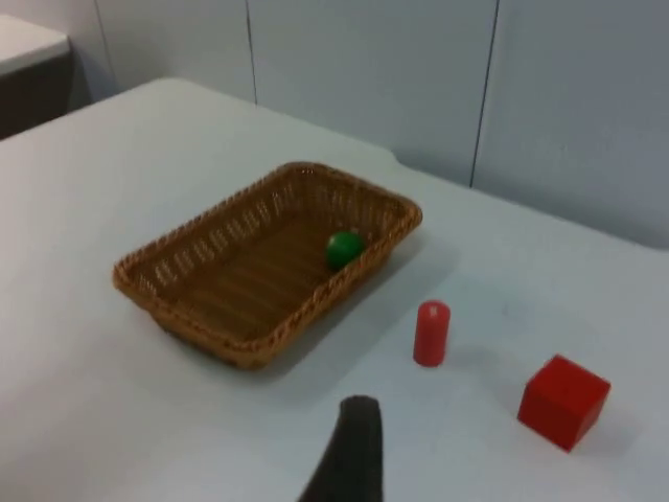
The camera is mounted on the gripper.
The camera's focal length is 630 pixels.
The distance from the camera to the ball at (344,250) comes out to 66.1 centimetres.
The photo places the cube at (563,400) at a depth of 49.9 centimetres.
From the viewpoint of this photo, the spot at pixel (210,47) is 107.9 centimetres away.
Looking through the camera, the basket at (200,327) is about 54.5 centimetres away.
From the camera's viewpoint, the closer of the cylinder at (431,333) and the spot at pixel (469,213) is the cylinder at (431,333).
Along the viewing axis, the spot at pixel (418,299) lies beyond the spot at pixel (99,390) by 9.5 centimetres.
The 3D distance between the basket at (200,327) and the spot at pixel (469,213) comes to 40.1 centimetres.
